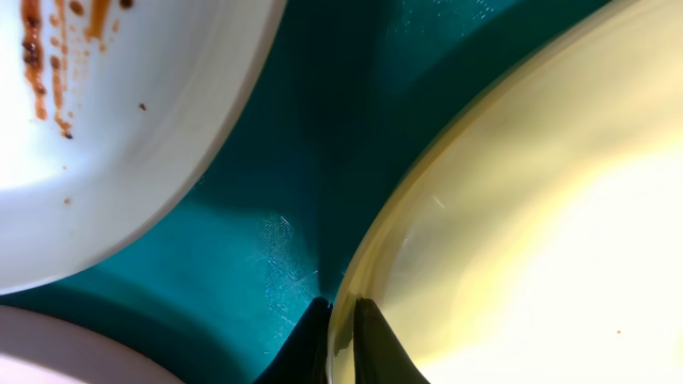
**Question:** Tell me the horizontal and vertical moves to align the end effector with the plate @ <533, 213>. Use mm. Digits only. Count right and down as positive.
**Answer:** 48, -30

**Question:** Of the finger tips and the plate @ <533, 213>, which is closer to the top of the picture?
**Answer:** the plate @ <533, 213>

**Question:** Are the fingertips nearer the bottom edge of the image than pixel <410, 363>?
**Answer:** no

